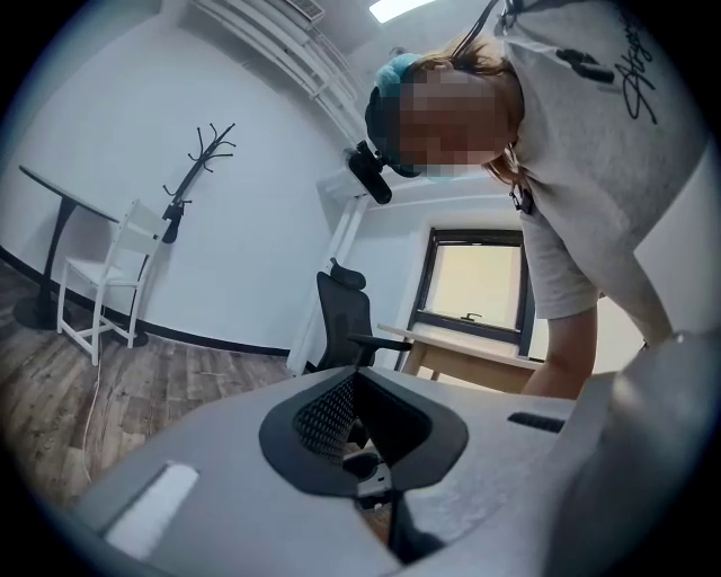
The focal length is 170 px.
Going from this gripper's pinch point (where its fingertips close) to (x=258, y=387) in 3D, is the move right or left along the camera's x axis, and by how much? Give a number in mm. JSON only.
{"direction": "left", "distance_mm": 753}

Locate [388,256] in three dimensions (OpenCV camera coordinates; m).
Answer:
(0.264, -0.249, 1.546)

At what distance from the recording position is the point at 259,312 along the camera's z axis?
1556 millimetres

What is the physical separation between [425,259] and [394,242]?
34.1 cm

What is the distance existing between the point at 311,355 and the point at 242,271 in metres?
1.07

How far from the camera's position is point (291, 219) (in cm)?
167.4

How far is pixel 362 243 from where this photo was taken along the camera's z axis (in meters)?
1.82

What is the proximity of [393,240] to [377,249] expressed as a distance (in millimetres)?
181

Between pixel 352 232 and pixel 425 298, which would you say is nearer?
pixel 425 298

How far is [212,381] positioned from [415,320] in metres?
1.65

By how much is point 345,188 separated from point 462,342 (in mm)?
1939

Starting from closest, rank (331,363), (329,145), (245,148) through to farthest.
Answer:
1. (331,363)
2. (245,148)
3. (329,145)

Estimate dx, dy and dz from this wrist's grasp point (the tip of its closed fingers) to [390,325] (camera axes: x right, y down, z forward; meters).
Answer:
(0.231, 0.272, 1.177)

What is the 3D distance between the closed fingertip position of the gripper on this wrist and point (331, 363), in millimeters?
819

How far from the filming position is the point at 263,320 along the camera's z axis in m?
1.59

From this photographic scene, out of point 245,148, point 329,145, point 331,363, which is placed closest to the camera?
point 331,363

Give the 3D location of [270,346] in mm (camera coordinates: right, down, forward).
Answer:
(-967, 693, 1675)

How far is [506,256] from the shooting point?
120.2cm

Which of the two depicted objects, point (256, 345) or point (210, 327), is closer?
point (210, 327)

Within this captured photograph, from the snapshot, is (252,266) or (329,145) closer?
(252,266)

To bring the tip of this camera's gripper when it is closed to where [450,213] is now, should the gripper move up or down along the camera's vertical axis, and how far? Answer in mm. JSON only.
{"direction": "up", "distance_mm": 671}

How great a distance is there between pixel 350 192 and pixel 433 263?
3.831ft

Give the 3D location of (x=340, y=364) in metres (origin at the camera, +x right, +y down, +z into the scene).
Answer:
(-0.103, 0.448, 0.880)

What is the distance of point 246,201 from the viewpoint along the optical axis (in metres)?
1.30

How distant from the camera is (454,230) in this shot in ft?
5.01

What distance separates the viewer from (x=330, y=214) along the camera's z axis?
2.06 m

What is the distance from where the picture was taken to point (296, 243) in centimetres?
177.0
